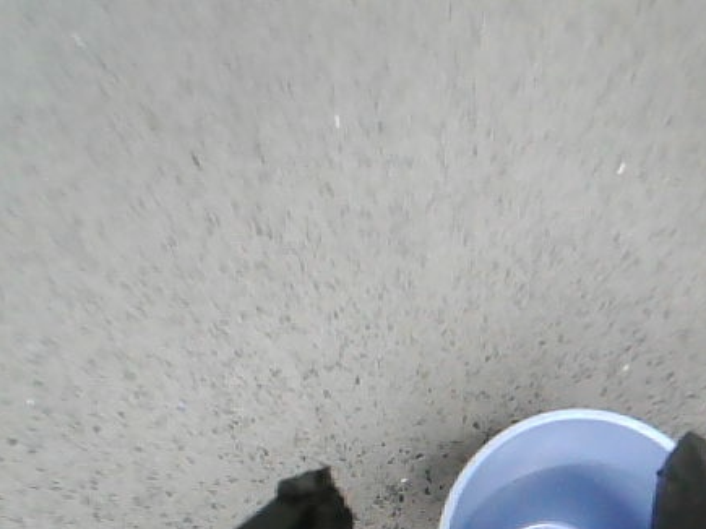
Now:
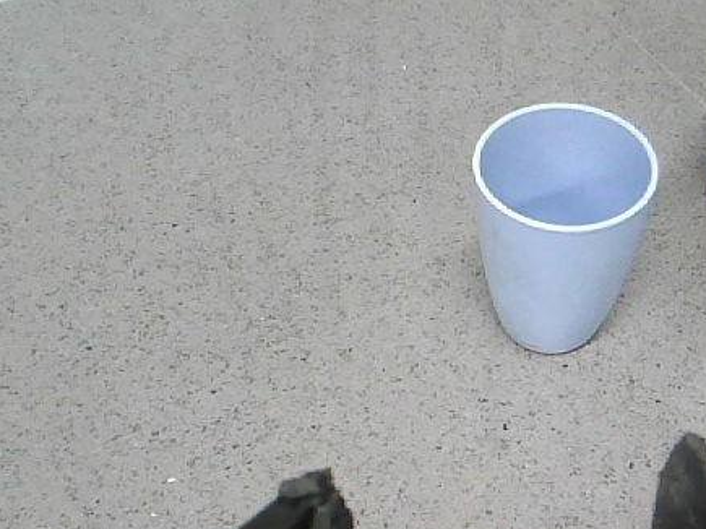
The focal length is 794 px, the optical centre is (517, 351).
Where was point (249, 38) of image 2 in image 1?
[107, 71]
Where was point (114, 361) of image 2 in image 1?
out of view
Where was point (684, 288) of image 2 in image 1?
out of view
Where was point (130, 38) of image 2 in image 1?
out of view
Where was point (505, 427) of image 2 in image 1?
out of view
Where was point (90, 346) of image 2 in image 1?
out of view
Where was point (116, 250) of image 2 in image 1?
out of view
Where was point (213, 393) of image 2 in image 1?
out of view
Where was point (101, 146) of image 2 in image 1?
out of view
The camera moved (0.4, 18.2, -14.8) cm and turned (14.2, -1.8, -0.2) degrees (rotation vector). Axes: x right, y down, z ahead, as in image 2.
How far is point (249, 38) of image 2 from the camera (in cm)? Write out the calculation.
Same point in image 1: (107, 71)
Lens distortion: small
Corrected for the turn = (107, 71) rotated by (-14.2, 1.8, 0.2) degrees = (159, 280)
Parallax in y = 280 − 38 = 242 px
Pixels from centre = 280 − 351 = -71 px
Depth = (focal length × move down − pixels from centre × move ahead) ÷ parallax = (794 × 18.2 − (-71) × (-14.8)) ÷ 242 = (14450.8 − 1050.8) ÷ 242 = 13400 ÷ 242 = 55.4 cm
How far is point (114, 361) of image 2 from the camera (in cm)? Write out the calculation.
Same point in image 1: out of view, so can't triangulate
Depth ≈ 39.7 cm
